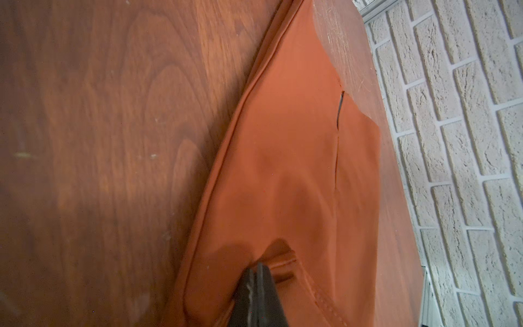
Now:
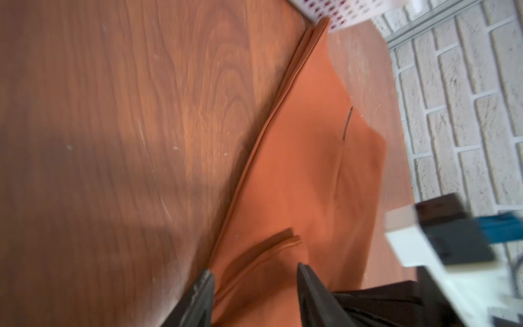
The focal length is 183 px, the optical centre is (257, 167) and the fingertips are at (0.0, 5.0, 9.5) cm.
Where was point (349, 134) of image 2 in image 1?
[342, 120]
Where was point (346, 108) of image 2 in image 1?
[338, 90]
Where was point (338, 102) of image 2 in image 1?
[329, 81]
